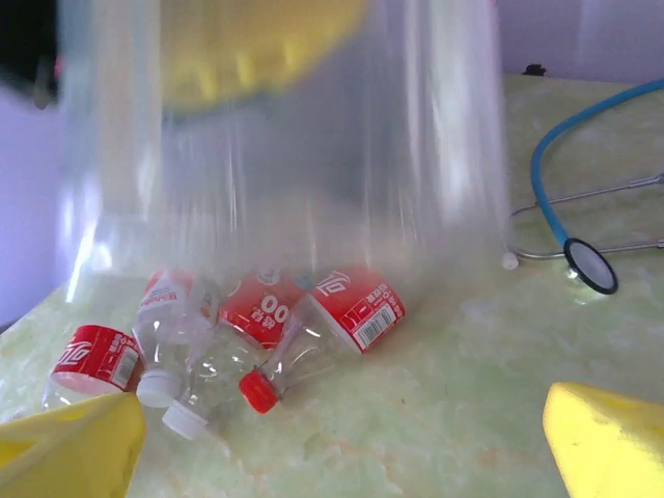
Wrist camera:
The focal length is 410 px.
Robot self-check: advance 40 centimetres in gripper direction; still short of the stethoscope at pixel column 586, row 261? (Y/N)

N

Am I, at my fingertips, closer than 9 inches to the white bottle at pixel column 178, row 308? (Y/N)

N

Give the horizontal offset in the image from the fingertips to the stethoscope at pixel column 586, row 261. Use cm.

17.4 centimetres to the right

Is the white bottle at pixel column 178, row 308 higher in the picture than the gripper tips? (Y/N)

Y

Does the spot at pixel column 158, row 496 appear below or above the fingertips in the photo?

below

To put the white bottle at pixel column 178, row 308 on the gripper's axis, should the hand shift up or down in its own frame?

down

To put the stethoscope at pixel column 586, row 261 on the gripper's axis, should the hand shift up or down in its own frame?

down

